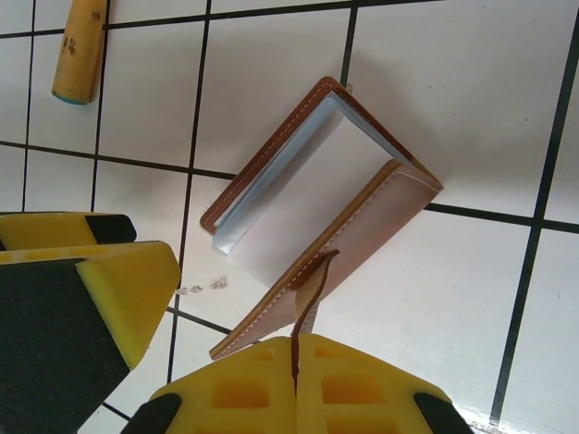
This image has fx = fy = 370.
| distance camera to the spot at 190,47 (cm) | 24.4 |
| distance camera to the spot at 134,124 (cm) | 27.0 |
| distance camera to the spot at 144,69 (cm) | 26.3 |
| distance camera to the spot at 50,83 (cm) | 31.5 |
| distance camera to the spot at 97,307 (cm) | 9.9 |
| distance camera to the spot at 227,327 (cm) | 23.7 |
| the spot at 173,131 z distance from camera (cm) | 25.3 |
